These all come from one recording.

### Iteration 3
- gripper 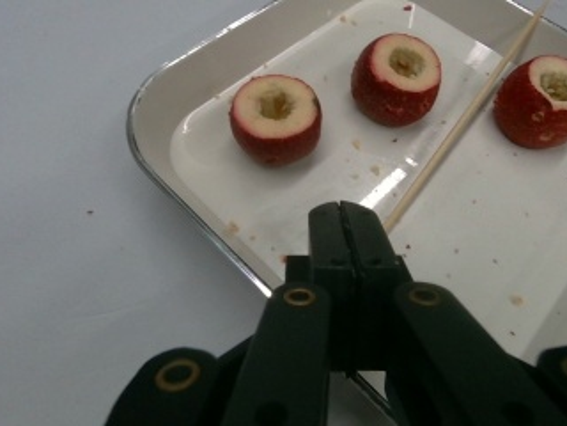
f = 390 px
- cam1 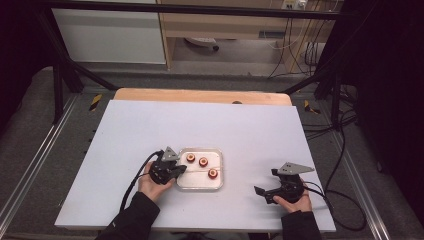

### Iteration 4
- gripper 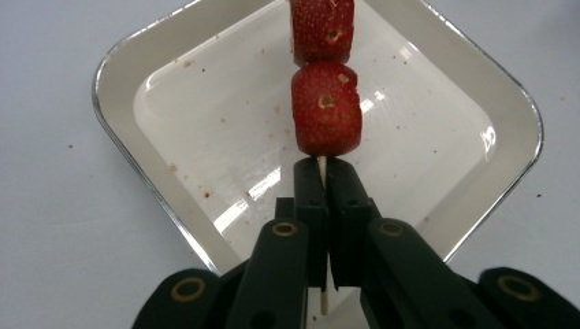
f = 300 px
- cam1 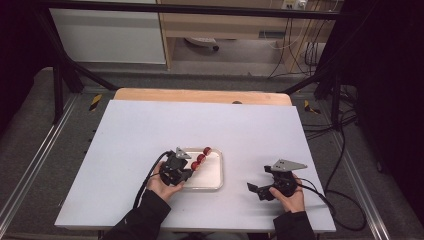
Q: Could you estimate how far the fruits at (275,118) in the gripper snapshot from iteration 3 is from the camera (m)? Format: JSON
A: {"result_m": 0.123}
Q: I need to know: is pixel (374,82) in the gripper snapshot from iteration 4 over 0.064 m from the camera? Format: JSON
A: {"result": true}
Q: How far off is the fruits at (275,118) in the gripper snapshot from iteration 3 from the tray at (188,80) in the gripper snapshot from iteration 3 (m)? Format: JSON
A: {"result_m": 0.035}
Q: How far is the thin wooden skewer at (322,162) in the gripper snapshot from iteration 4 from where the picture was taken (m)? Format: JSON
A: {"result_m": 0.098}
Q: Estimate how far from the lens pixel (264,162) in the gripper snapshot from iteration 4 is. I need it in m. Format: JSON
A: {"result_m": 0.128}
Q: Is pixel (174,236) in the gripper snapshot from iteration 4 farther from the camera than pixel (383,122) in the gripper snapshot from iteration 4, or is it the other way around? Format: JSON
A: {"result": "pixel (383,122) in the gripper snapshot from iteration 4"}
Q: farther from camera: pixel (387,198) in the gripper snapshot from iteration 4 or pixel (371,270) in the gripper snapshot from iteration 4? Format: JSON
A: {"result": "pixel (387,198) in the gripper snapshot from iteration 4"}
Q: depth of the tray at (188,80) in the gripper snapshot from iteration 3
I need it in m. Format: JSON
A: {"result_m": 0.133}
